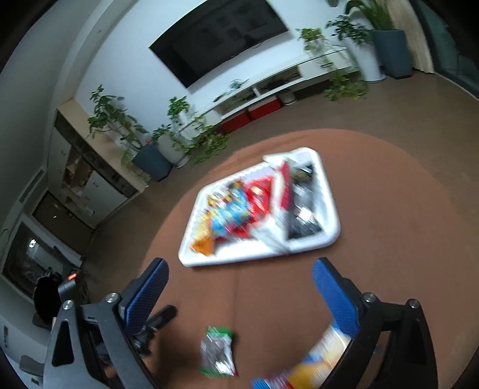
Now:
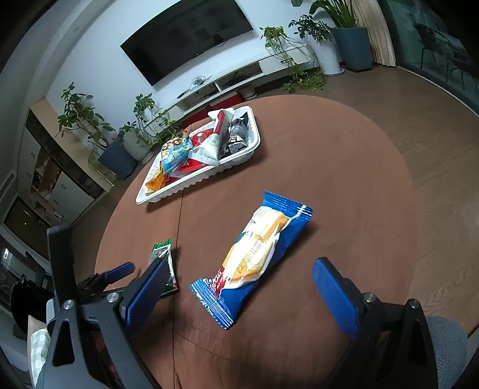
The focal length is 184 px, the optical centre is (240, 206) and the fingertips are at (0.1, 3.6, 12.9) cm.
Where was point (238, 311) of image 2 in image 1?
out of view
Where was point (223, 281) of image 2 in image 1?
out of view
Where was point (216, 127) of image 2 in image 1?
[282, 195]
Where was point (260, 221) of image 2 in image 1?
[332, 349]
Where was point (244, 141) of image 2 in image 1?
[314, 217]
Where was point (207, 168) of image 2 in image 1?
[271, 252]
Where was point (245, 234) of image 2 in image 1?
[314, 357]
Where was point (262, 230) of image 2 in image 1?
[332, 358]
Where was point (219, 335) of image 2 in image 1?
out of view
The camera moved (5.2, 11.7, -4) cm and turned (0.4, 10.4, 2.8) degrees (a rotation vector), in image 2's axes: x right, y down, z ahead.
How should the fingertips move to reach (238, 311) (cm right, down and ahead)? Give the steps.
In image 1: out of view, so can't triangulate
Depth ≈ 15.2 cm
Right of the camera ≈ -0.2 cm
Down from the camera ≈ 9.8 cm
Offset = (right, down, depth) - fingertips = (-0.2, 9.8, 15.2) - (0.1, 3.6, 12.9) = (-0.3, 6.2, 2.3) cm
Between the fingers? no
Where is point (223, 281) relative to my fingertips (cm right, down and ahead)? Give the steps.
In image 1: out of view, so can't triangulate
Depth ≈ 15.3 cm
Right of the camera ≈ -1.5 cm
Down from the camera ≈ 6.6 cm
Offset = (right, down, depth) - fingertips = (-1.5, 6.6, 15.3) - (0.1, 3.6, 12.9) = (-1.6, 3.0, 2.4) cm
Between the fingers? no
